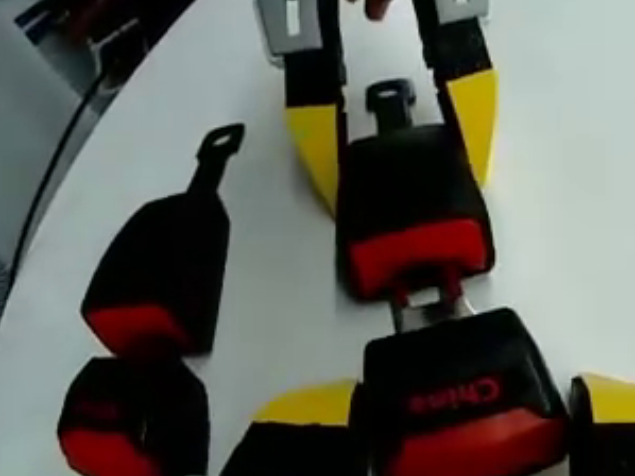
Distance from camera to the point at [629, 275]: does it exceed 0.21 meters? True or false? false
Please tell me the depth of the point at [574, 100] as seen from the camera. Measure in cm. 20.6 centimeters
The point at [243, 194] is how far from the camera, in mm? 231 millimeters
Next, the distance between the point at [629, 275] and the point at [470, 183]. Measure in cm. 6.8 centimeters
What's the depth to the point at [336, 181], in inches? 7.1 inches
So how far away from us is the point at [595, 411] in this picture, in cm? 7.9 centimeters
